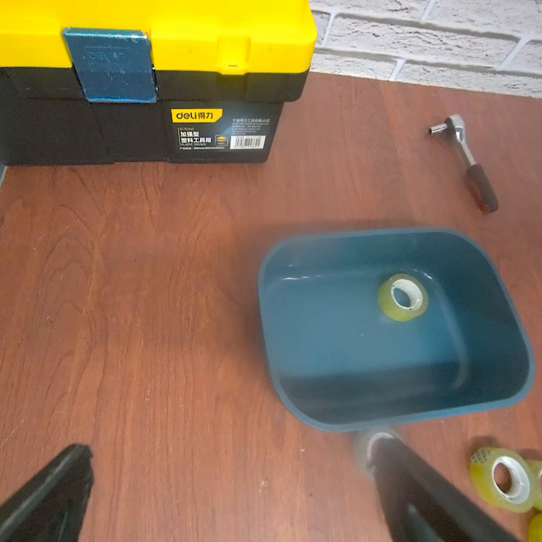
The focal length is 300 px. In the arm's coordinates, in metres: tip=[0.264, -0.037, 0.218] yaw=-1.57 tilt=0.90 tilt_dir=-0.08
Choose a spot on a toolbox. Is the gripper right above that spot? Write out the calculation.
Toolbox: pixel (72, 81)
Where the gripper would land: (216, 433)
Error right in the picture ≈ -0.140 m
Error up in the picture ≈ 0.273 m
Picture right, in the arm's axes = (cos(yaw), sin(yaw)) = (cos(-1.57), sin(-1.57)) = (0.001, -1.000)
Picture up, in the arm's axes = (-sin(yaw), cos(yaw)) = (1.000, 0.001)
Move = error right · picture right + error up · picture up = -0.140 · (0.001, -1.000) + 0.273 · (1.000, 0.001) = (0.273, 0.140) m
Target = tip + move = (0.264, -0.037) + (0.273, 0.140) = (0.537, 0.103) m
Distance to move = √(0.273² + 0.140²) = 0.307 m
Lined up (within 0.02 m)? 0.307 ≥ 0.02, so no
